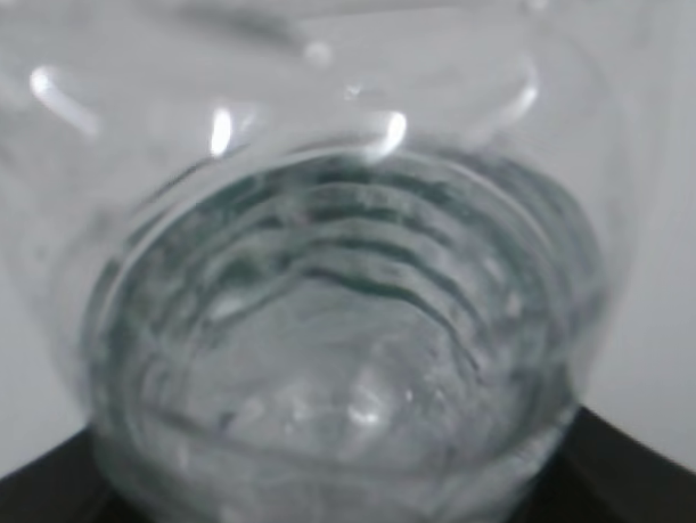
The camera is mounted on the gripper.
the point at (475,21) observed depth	33 cm
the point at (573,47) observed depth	29 cm
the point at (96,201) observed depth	27 cm
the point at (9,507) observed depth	6 cm
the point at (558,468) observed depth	7 cm
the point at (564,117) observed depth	25 cm
